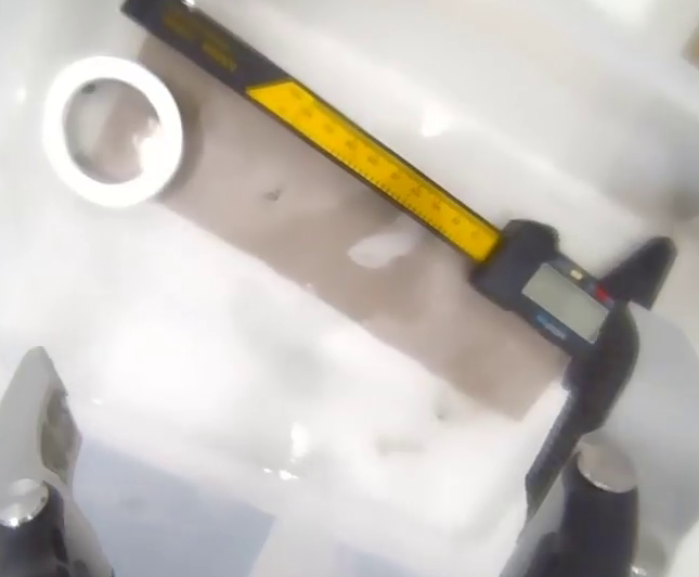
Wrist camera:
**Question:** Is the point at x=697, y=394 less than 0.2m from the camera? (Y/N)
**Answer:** Y

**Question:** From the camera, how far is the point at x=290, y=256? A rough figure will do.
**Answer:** 0.21m, roughly.

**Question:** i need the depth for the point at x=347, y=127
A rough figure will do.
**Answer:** 0.20m.

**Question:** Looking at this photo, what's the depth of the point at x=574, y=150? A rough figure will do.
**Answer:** 0.21m.

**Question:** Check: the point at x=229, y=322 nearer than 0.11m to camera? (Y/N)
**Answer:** N

